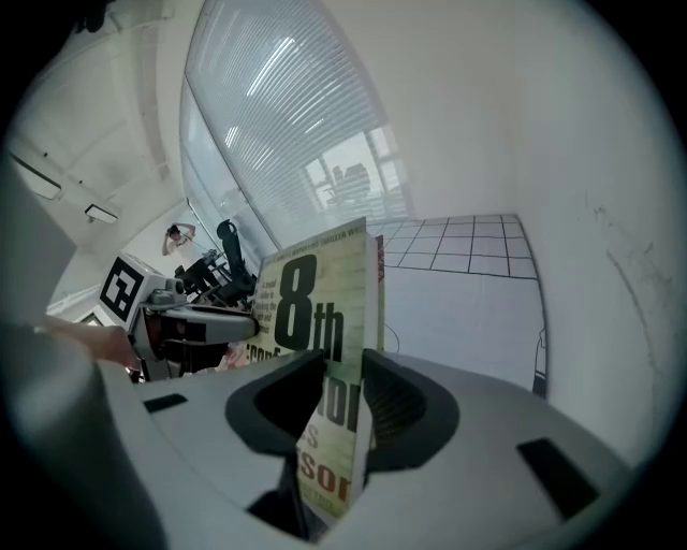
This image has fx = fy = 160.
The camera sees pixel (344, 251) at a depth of 11.8 cm.
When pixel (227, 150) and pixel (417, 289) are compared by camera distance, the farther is pixel (227, 150).
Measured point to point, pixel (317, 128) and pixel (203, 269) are 308.3 cm apart.
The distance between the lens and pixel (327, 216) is 69.2 cm.
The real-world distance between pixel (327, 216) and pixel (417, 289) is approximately 54.8 cm.
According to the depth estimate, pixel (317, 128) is 42.8 cm from the camera.
